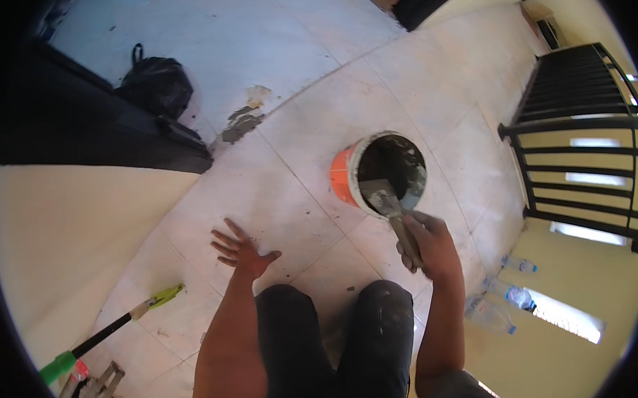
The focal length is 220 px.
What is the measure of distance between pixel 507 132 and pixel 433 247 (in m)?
0.874

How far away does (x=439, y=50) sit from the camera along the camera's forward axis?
62.5 centimetres

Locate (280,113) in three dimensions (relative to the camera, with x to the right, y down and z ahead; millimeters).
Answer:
(-102, -227, 541)

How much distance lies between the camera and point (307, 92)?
1.802 ft

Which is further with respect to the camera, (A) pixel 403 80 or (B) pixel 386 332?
(A) pixel 403 80

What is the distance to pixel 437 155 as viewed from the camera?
0.660 meters

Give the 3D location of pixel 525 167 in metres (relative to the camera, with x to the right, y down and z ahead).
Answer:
(1.006, -0.150, 0.699)

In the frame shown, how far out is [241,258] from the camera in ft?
1.662

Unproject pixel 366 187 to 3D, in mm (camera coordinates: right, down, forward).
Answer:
(91, -21, 410)

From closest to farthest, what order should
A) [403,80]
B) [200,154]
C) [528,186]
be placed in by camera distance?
[200,154], [403,80], [528,186]

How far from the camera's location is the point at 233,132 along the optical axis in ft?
1.673

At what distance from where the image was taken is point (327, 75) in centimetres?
55.0

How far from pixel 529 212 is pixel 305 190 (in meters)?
1.234

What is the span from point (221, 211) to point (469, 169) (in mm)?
865

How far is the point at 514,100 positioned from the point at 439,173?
825 mm

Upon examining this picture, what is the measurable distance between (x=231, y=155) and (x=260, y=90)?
18.6cm

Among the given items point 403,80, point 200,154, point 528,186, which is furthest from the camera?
point 528,186

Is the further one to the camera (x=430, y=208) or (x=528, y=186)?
(x=528, y=186)

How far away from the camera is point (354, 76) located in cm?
57.2

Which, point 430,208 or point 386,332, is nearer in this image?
point 386,332

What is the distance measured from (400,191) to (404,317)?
33.6 centimetres

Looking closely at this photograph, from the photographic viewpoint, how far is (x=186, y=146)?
1.110 feet

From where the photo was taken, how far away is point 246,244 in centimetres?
53.1
